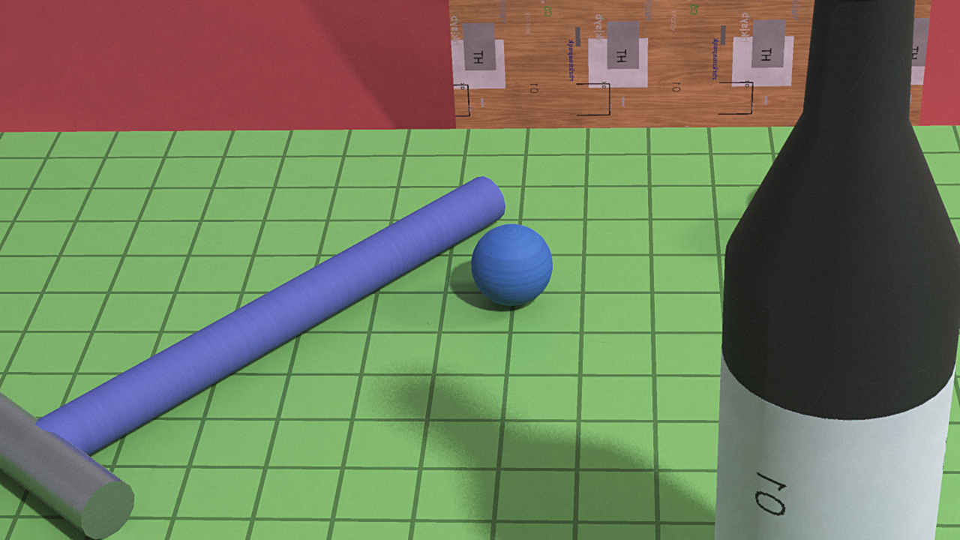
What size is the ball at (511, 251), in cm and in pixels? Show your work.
True size ≈ 3.9 cm
Edge pixels: (511, 223), (511, 305)
Size in the image = 305 − 223 = 82 px
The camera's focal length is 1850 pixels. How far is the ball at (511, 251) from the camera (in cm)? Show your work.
Distance from the camera = focal length × true size ÷ size in the image = 1850 × 3.9 ÷ 82 = 88.0 cm
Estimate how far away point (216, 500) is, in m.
0.791
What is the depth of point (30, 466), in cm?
78.2
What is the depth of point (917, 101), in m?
2.187
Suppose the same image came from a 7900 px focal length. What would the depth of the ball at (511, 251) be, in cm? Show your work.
Distance from the camera = focal length × true size ÷ size in the image = 7900 × 3.9 ÷ 82 = 375.7 cm
